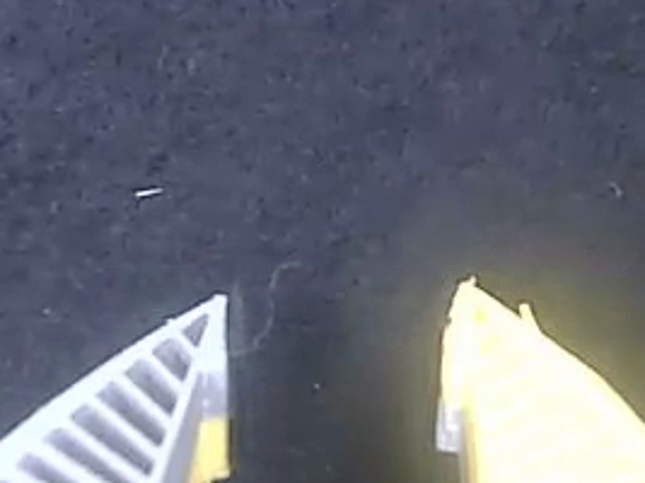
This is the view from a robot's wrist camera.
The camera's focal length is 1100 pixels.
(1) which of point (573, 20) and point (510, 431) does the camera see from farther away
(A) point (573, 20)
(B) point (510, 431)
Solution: A
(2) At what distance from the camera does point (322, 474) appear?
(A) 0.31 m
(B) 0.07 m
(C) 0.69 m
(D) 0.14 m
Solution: D
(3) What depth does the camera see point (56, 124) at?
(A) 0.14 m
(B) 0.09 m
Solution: A
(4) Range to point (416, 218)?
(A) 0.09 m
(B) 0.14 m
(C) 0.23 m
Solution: B
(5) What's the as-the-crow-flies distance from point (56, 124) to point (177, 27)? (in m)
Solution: 0.02 m
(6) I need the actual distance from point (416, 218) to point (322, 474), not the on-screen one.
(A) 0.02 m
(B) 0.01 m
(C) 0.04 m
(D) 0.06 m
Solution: C
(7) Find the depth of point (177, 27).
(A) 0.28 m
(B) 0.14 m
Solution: B
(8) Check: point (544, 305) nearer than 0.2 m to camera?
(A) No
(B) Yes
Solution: B
